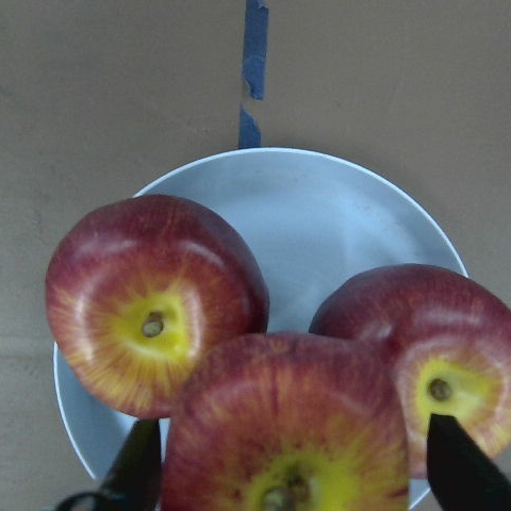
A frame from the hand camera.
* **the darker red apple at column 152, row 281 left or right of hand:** left
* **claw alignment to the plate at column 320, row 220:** right: 2 centimetres, up: 7 centimetres
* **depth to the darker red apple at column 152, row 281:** 15 centimetres
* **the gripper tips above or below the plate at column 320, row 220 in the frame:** below
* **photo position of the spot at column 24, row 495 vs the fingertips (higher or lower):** lower
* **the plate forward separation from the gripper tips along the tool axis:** 6 centimetres
